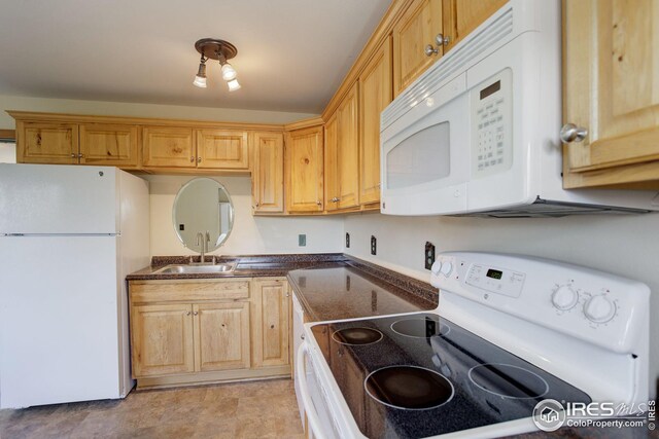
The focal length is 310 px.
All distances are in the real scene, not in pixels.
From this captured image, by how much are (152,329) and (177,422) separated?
2.23ft

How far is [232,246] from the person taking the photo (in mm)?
2916

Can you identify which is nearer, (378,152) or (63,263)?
(378,152)

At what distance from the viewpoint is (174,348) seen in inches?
92.0

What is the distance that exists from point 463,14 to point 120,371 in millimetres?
2802

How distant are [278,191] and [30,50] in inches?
70.1

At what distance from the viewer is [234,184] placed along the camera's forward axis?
2.93m

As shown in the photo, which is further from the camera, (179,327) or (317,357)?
(179,327)

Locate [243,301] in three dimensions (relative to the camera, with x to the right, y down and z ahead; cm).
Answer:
(-67, 65, 242)

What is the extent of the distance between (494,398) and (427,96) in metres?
0.77

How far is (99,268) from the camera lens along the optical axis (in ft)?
6.92

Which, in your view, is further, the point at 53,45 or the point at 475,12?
the point at 53,45

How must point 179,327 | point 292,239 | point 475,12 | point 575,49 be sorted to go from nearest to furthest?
point 575,49 → point 475,12 → point 179,327 → point 292,239

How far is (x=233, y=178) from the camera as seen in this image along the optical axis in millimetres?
2920

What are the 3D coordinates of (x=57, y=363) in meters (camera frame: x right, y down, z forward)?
(-1.84, 0.97, 2.09)

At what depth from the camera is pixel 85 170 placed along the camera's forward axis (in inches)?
82.6

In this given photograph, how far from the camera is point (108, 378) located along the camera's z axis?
2135 millimetres

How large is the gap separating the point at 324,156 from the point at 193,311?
1.58 metres

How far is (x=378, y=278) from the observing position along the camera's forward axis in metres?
2.06

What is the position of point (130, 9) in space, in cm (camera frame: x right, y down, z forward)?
(-98, -103, 152)

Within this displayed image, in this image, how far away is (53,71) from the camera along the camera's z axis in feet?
7.01

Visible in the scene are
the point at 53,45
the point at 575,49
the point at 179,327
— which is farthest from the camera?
the point at 179,327

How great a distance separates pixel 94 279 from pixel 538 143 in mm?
2566
